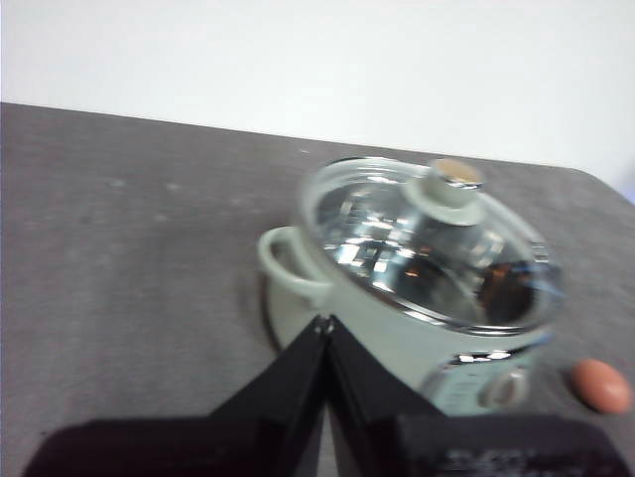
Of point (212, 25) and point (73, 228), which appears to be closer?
point (73, 228)

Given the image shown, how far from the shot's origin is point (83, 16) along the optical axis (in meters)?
0.609

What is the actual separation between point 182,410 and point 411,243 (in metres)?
0.273

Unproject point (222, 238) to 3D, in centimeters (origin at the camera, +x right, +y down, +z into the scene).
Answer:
(-11.9, 0.0, 52.5)

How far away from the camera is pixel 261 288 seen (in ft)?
1.563

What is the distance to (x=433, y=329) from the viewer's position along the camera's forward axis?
298mm

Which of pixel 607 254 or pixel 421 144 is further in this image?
pixel 421 144

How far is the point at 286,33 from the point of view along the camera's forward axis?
69.6 cm

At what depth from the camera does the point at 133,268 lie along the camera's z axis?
449 mm

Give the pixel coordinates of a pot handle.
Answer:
(289, 266)

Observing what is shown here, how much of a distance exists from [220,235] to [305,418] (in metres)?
0.455

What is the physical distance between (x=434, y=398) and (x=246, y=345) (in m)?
0.175

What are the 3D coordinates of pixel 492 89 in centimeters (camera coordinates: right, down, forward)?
(32.0, -28.5, 86.3)

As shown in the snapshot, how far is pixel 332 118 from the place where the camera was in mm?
811

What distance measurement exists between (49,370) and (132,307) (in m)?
0.085

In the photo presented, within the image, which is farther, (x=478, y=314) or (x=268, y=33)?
(x=268, y=33)

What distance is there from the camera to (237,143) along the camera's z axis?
0.729 m

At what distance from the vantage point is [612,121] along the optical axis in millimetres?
1000
